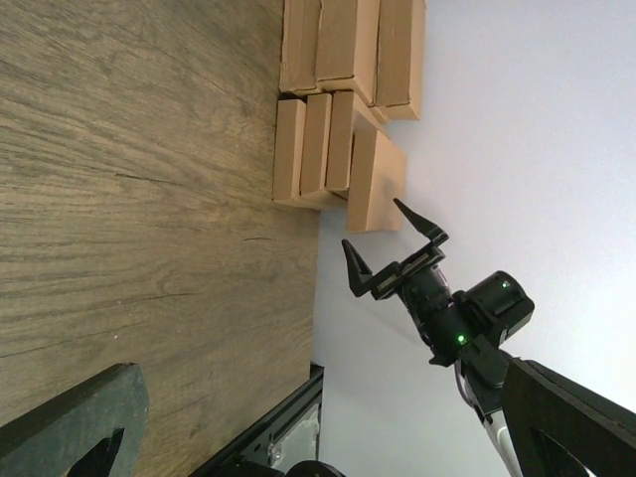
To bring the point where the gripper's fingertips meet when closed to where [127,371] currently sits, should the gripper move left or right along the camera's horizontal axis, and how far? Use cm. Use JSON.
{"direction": "left", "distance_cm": 4.5}

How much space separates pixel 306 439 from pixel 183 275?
456mm

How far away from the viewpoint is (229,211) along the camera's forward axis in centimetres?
44.1

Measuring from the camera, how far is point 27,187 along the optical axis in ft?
0.792

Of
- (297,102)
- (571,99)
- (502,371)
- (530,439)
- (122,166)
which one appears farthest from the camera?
(571,99)

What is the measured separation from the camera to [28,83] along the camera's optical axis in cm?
23.8

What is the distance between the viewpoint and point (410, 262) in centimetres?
51.0

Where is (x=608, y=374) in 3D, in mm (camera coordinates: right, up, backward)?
(443, -204, -594)

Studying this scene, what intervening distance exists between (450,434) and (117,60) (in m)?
0.722

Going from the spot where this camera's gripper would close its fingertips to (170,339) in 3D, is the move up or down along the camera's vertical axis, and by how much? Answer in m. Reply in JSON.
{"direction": "down", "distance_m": 0.058}

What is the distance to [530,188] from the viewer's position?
0.625 m

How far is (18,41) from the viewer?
9.12 inches

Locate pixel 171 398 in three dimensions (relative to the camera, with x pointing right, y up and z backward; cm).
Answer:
(-14.6, -15.2, -37.4)

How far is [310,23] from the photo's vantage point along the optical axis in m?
0.509

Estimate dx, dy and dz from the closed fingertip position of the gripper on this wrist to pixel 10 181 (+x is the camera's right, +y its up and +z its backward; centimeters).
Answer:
(-18.9, 7.1, -13.7)

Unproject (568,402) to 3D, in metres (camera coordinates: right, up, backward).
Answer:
(0.045, -0.029, -0.070)

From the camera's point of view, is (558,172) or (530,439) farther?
(558,172)

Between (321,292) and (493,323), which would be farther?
(321,292)

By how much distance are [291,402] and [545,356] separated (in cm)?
41.7

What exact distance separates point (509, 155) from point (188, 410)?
1.949ft

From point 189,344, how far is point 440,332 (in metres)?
0.288

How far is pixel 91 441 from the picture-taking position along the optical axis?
0.074m

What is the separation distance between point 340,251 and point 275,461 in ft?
1.193

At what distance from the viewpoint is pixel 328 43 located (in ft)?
1.643

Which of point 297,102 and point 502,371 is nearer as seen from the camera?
point 502,371

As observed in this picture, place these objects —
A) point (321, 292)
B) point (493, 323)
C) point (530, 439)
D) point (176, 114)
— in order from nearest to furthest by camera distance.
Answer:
point (530, 439), point (176, 114), point (493, 323), point (321, 292)

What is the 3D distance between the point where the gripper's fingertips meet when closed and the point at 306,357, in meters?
0.607
